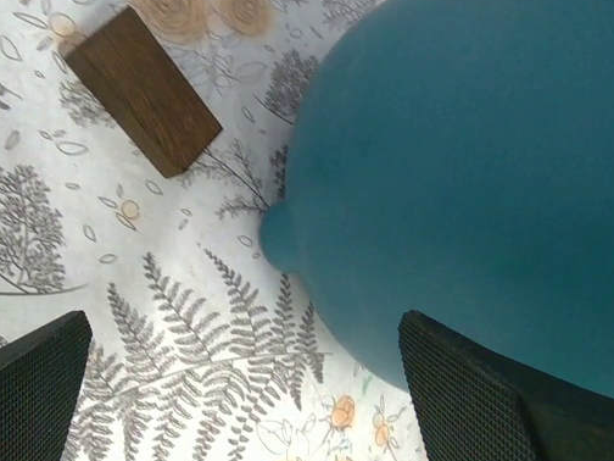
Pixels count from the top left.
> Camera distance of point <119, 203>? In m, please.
Around 0.199 m.
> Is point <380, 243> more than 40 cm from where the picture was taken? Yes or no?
no
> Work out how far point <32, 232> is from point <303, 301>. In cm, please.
approx 13.6 cm
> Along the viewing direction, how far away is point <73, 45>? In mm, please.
Somewhere near 190 mm.
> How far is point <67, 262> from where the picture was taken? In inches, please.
7.2 in from the camera.
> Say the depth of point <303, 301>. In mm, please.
Its depth is about 266 mm.
